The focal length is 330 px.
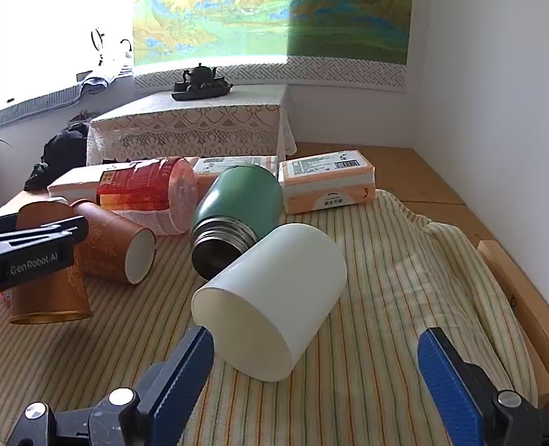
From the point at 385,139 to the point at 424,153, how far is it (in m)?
0.248

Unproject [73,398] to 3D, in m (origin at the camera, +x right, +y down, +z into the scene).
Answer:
(-0.150, 0.121, 0.180)

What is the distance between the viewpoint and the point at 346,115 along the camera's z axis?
1678 millimetres

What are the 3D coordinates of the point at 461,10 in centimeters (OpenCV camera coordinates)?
(74.1, -91.7, 100.2)

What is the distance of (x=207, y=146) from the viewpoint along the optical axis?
1.080 meters

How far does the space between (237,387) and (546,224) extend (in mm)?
884

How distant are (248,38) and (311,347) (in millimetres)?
1655

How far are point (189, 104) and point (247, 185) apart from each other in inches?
36.29

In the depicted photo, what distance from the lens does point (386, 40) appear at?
4.743 feet

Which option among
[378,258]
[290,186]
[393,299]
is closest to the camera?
[393,299]

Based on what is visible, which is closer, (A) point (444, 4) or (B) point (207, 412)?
(B) point (207, 412)

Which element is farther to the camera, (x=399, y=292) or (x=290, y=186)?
(x=290, y=186)

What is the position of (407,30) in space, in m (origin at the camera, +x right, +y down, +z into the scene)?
(0.655, -1.021, 1.402)

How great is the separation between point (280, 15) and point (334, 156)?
1.394 metres

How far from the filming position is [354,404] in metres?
0.179

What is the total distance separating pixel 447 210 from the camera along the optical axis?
108.8cm

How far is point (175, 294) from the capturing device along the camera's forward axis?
0.280 m

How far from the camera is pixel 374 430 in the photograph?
162mm

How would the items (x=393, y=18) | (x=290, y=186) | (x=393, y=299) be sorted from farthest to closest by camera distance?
(x=393, y=18), (x=290, y=186), (x=393, y=299)

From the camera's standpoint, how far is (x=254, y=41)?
59.35 inches

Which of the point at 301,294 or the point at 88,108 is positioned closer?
the point at 301,294

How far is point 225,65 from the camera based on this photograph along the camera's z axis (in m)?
1.572

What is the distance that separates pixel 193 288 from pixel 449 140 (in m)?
1.342
